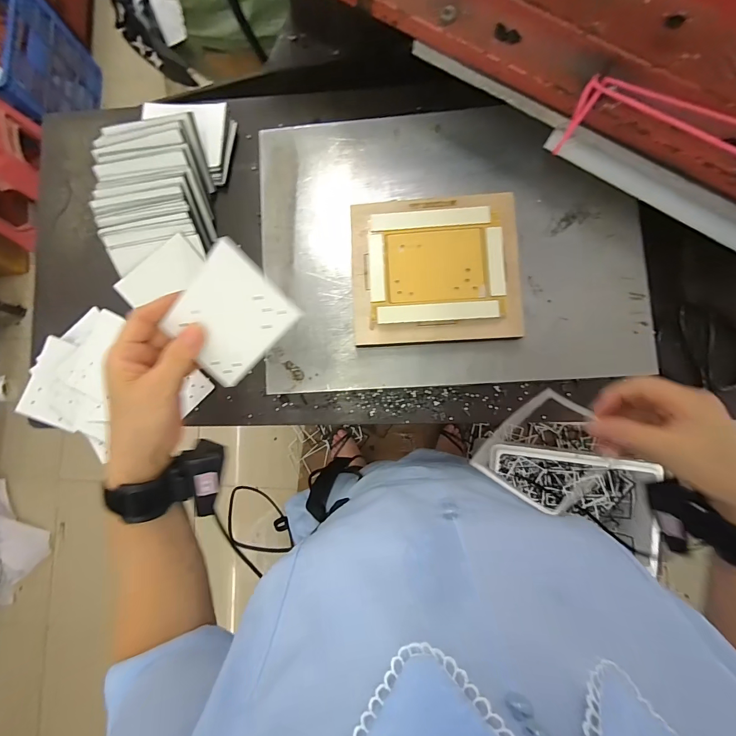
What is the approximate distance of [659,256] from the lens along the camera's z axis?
42.1cm

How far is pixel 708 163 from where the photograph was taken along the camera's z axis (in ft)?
1.072

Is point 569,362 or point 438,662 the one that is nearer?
point 438,662

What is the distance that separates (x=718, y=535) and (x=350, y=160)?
1.677 feet

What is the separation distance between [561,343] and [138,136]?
53.2cm

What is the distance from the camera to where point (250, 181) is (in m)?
0.459

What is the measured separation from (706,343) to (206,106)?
64.4 cm

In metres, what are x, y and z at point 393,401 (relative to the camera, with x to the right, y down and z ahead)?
(0.028, 0.041, 0.428)

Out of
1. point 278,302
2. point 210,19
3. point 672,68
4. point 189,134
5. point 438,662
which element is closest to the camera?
point 438,662

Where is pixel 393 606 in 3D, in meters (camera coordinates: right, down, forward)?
(0.015, 0.144, 0.213)

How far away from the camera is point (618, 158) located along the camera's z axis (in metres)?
0.351

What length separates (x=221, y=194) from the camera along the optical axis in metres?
0.464

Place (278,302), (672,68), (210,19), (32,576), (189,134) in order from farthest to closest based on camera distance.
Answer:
(32,576) → (210,19) → (189,134) → (672,68) → (278,302)

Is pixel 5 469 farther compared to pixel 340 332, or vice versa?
pixel 5 469

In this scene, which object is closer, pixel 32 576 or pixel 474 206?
pixel 474 206

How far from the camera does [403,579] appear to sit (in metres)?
0.228

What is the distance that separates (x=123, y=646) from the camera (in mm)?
285

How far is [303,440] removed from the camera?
1.297 meters

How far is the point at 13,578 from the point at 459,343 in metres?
1.882

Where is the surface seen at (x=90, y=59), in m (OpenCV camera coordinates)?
(-1.185, -1.302, 1.521)

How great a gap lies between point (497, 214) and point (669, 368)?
0.872 feet

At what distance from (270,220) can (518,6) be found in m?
0.300

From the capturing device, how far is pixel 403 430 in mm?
1307
